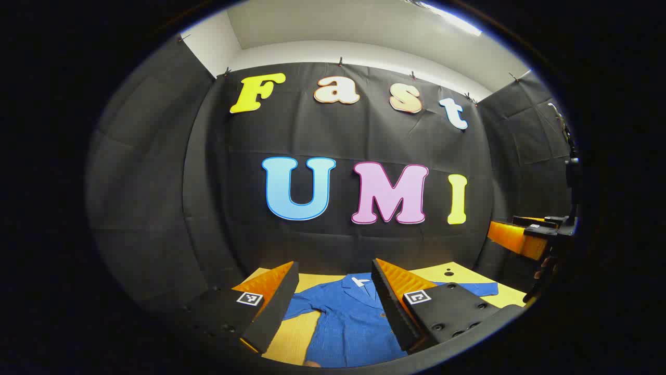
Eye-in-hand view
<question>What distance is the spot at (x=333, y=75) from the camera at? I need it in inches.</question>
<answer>approx. 29.4 inches</answer>
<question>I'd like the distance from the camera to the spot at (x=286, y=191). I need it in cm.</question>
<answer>approx. 73.5 centimeters</answer>
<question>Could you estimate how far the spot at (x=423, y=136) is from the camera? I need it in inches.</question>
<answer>approx. 29.7 inches</answer>
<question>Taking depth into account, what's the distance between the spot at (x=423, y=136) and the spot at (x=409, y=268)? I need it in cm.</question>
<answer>approx. 82.1 centimeters</answer>
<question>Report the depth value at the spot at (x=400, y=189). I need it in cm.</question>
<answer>approx. 74.4 centimeters</answer>
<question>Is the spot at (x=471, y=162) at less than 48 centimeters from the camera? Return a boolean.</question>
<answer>false</answer>
